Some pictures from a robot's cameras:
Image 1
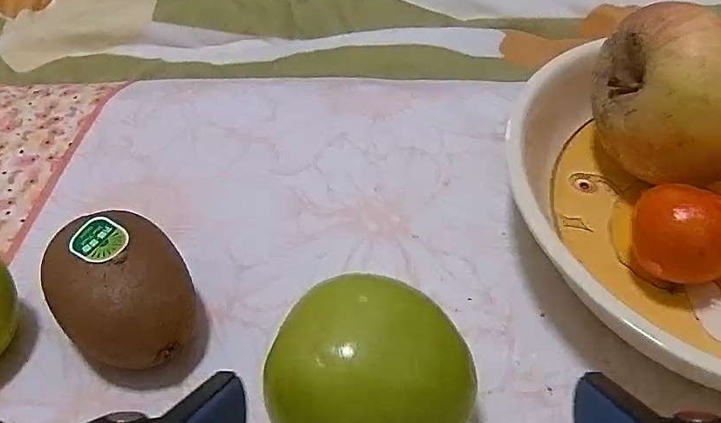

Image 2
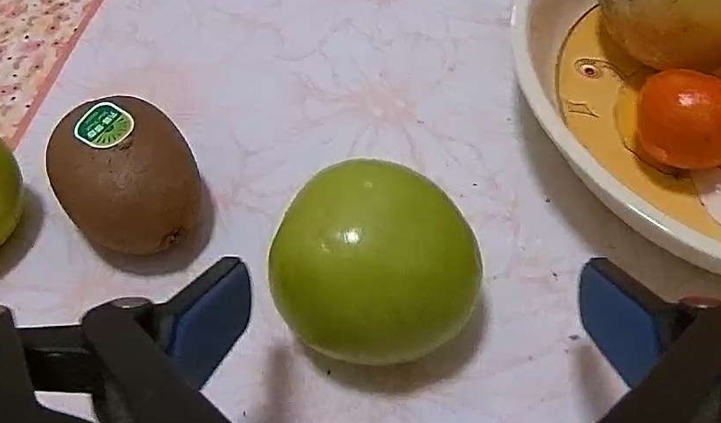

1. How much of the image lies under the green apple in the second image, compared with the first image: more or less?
more
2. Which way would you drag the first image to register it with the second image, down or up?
up
